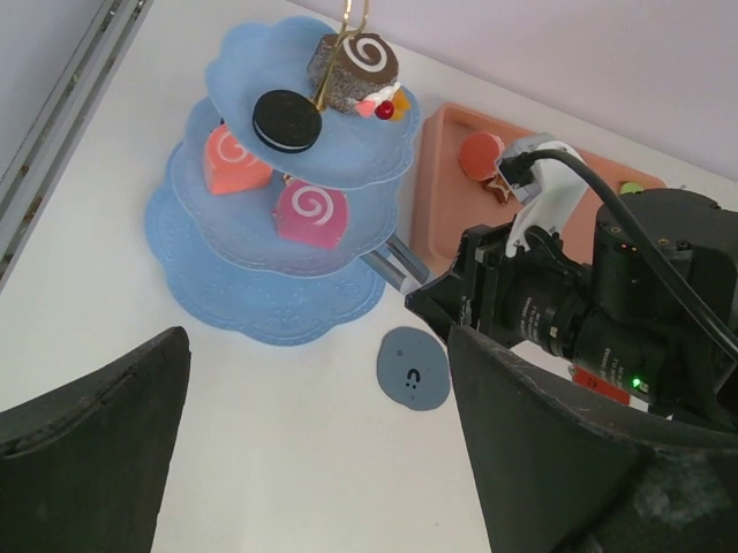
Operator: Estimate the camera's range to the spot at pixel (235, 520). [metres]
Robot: 0.424 metres
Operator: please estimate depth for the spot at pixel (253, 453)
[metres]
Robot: 0.448 metres
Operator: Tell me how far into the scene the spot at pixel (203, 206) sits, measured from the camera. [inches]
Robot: 15.6 inches
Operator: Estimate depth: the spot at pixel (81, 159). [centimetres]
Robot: 48.3 centimetres
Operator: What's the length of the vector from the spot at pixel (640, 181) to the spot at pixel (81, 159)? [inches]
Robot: 27.6 inches
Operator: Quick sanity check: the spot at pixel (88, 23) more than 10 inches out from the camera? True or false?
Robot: True
